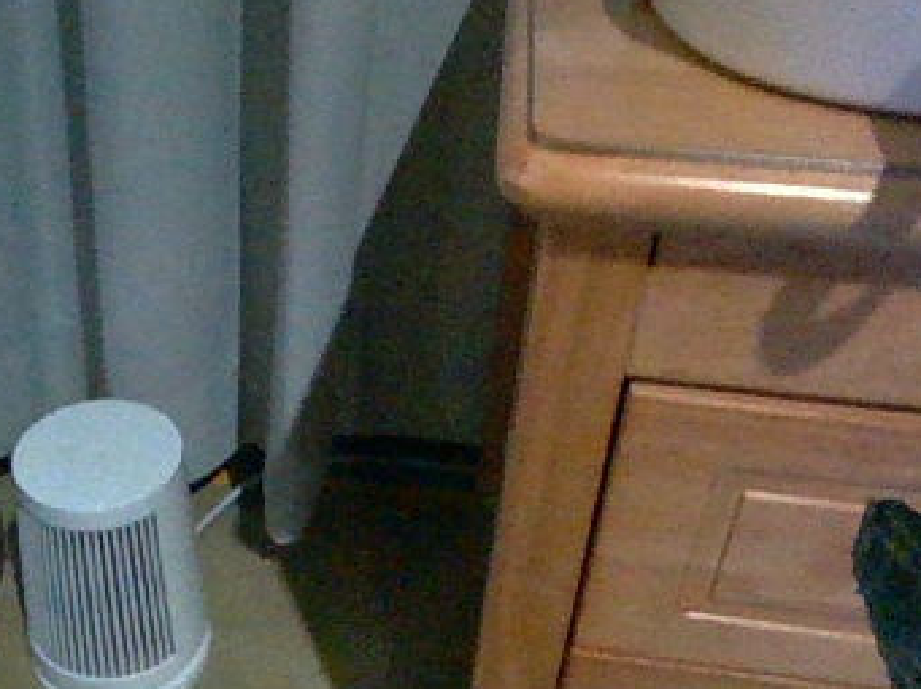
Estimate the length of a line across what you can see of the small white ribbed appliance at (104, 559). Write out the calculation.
True size ≈ 12.3 cm
Endpoints: (20, 573), (194, 546)
Apparent size = √((194 - 20)² + (573 - 546)²) = 176 px
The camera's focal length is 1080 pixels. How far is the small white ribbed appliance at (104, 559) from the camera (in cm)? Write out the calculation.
Depth = focal length × true size / apparent size = 1080 × 12.3 / 176 = 75.5 cm
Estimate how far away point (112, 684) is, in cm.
78.1
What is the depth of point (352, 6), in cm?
64.5
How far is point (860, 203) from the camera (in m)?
0.335
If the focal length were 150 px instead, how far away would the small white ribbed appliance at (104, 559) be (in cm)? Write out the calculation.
Depth = focal length × true size / apparent size = 150 × 12.3 / 176 = 10.5 cm
